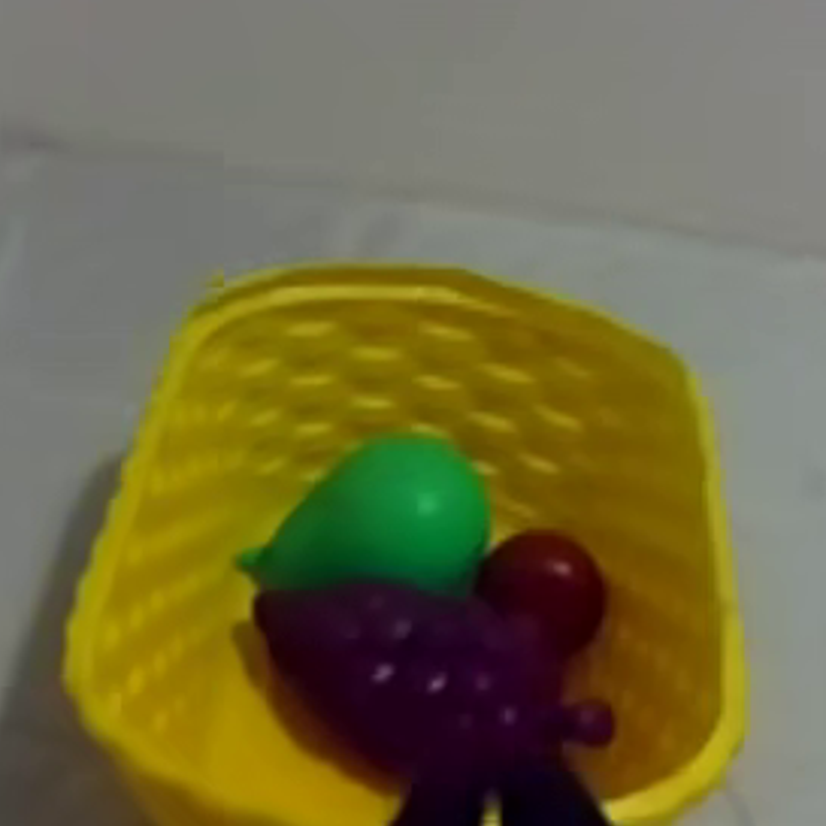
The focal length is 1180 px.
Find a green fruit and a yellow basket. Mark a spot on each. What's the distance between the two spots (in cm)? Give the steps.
Green fruit: pixel (391, 521), depth ≈ 40.6 cm
Yellow basket: pixel (334, 352), depth ≈ 43.8 cm
Offset across the image ≈ 6.7 cm
Depth offset = 43.8 − 40.6 = 3.2 cm
Straight-line distance = √(offset across the image² + depth offset²) = √(6.7² + 3.2²) = 7.4 cm
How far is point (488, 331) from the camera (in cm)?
43.8
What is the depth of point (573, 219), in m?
0.681
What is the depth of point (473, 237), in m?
0.661
